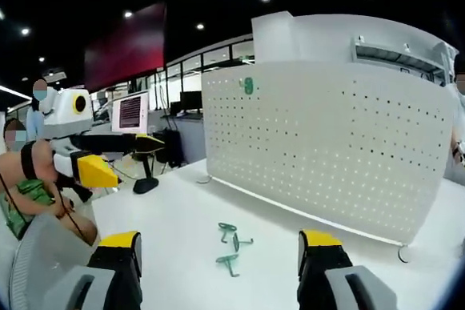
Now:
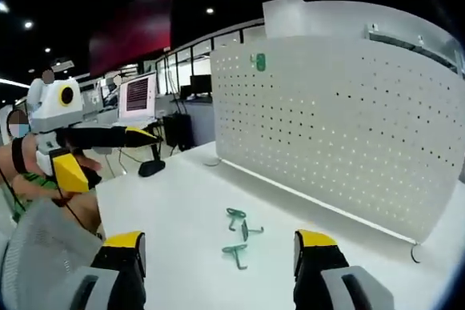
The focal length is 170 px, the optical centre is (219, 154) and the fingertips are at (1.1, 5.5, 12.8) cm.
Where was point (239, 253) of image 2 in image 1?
[231, 262]
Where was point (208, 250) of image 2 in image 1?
[202, 261]
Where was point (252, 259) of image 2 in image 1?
[244, 267]
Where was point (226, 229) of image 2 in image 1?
[218, 241]
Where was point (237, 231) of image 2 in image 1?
[228, 243]
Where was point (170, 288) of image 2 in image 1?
[169, 296]
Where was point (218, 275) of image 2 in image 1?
[213, 283]
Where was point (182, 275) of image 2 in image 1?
[179, 283]
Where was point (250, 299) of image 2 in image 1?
[244, 303]
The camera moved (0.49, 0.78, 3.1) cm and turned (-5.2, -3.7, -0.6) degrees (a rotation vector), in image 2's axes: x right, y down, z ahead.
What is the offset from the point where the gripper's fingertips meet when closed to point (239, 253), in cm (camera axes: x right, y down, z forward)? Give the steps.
Same point in image 1: (231, 262)
Lens distortion: too large to triangulate
Estimated depth ≈ 25.9 cm
Right of the camera ≈ 3.4 cm
Down from the camera ≈ 17.1 cm
Offset = (right, down, depth) - fingertips = (3.4, 17.1, 25.9) - (1.1, 5.5, 12.8) = (2.3, 11.6, 13.1) cm
Is that point where the fingertips would close? no
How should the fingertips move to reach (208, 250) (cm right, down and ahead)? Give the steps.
Same point in image 1: (202, 261)
Lens distortion: too large to triangulate
Estimated depth ≈ 26.8 cm
Right of the camera ≈ -2.0 cm
Down from the camera ≈ 17.0 cm
Offset = (right, down, depth) - fingertips = (-2.0, 17.0, 26.8) - (1.1, 5.5, 12.8) = (-3.1, 11.5, 14.0) cm
Is that point where the fingertips would close? no
